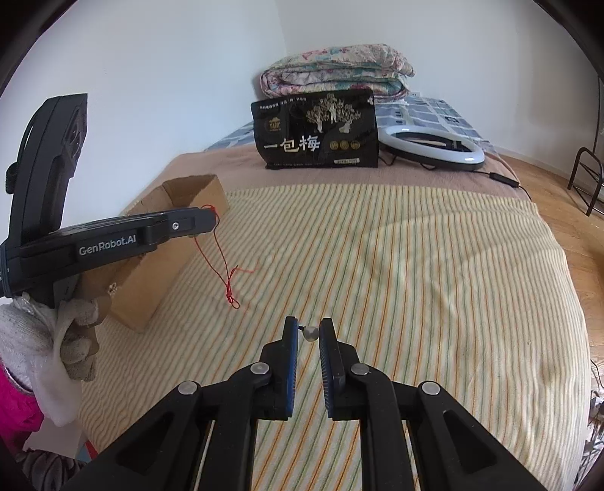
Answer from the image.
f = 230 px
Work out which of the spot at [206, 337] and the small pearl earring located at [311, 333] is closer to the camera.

the small pearl earring located at [311, 333]

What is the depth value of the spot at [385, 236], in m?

0.261 m

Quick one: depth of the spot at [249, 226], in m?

0.328 m

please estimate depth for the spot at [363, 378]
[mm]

66 mm

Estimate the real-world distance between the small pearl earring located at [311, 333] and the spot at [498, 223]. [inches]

12.0 in

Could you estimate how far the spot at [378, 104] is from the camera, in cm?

91.8 cm

